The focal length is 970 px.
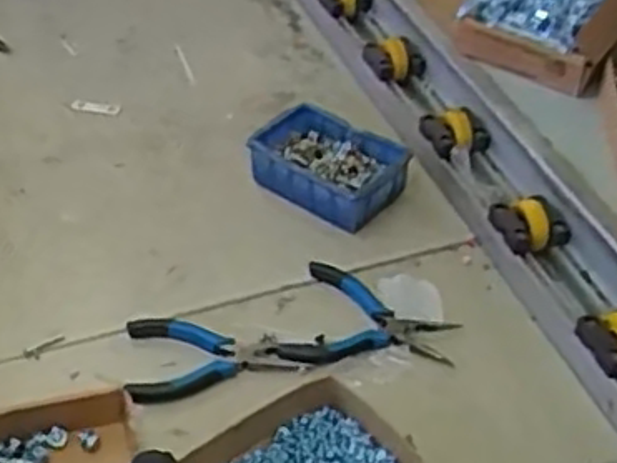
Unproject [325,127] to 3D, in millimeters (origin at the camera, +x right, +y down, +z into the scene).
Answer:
(16, -105, 999)

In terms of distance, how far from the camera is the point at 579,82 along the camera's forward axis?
3.284ft

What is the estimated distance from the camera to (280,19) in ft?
4.05

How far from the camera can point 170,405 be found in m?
0.78

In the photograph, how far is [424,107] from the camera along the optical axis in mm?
1061

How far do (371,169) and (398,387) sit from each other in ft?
0.80

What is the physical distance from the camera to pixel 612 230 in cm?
87.1

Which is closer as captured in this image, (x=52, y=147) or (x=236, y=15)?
(x=52, y=147)

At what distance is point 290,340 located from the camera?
0.84 m

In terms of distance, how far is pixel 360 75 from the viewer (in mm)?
1118

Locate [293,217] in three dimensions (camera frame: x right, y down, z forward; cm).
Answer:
(-1.5, -1.4, 96.4)

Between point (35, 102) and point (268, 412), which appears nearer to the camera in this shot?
point (268, 412)

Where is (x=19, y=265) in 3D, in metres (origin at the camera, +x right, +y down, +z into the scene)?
(-0.274, 0.032, 0.906)

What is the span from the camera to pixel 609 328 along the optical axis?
791mm

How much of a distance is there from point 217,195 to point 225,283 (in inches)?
5.03

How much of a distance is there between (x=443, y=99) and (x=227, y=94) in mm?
242

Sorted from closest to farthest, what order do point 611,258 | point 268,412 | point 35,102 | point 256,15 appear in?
point 268,412
point 611,258
point 35,102
point 256,15

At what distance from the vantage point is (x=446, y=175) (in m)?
0.98

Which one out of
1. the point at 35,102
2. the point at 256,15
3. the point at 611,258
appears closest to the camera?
the point at 611,258

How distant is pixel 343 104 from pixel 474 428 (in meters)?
0.45

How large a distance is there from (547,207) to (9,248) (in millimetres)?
506

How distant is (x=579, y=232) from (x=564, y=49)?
0.678 ft

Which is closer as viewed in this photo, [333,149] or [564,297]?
[564,297]
